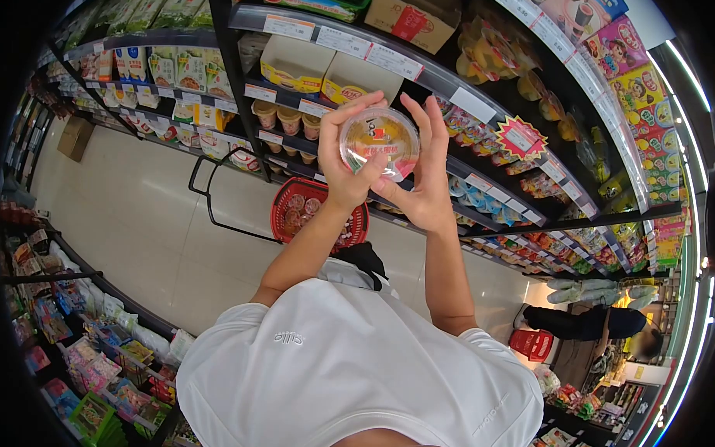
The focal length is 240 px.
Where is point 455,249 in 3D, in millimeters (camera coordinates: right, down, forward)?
(139, 36, 315)

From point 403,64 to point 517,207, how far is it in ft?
2.13

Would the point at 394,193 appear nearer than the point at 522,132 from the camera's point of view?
Yes

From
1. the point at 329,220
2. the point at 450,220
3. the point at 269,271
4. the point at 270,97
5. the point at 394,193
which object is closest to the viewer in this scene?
the point at 394,193

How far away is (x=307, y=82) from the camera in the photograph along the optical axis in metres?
0.47

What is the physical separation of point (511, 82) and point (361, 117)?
1.535 ft

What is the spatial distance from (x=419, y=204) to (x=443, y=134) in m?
0.08

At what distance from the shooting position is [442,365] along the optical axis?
214 mm

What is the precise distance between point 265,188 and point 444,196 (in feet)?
4.27

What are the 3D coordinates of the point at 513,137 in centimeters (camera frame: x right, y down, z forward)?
(32.8, -18.1, 39.9)

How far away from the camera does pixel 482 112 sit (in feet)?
1.24

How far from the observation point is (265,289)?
37.9cm

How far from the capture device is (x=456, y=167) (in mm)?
636

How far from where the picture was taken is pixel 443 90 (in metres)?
0.36

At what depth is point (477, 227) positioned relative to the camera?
3.911 ft

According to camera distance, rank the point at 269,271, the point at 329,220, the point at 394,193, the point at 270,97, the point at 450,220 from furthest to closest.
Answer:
the point at 270,97 → the point at 269,271 → the point at 329,220 → the point at 450,220 → the point at 394,193

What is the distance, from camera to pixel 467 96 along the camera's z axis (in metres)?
0.36

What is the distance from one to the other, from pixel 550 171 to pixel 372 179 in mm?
514

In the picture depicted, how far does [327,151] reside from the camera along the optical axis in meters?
0.25

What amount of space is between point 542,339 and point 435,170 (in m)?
2.44

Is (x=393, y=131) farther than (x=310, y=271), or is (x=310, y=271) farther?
(x=310, y=271)

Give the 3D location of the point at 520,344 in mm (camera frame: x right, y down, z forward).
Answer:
(1493, 1120, 1593)
